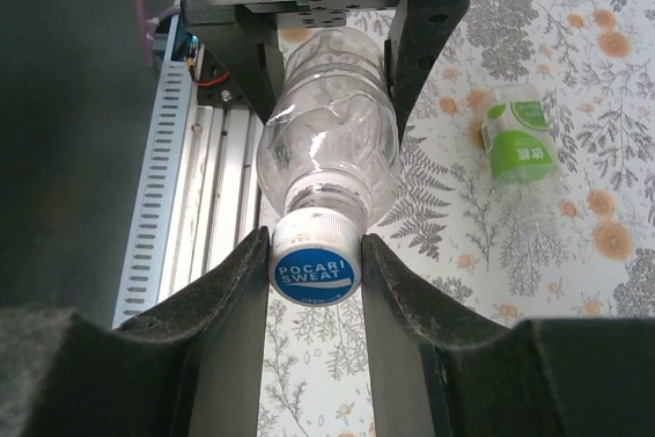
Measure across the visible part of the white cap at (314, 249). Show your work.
True size ≈ 3.1 cm
Edge pixels: (314, 208), (314, 305)
Size in pixels = 305 − 208 = 97 px
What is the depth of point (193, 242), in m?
0.47
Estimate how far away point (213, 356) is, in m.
0.07
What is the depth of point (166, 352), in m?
0.05
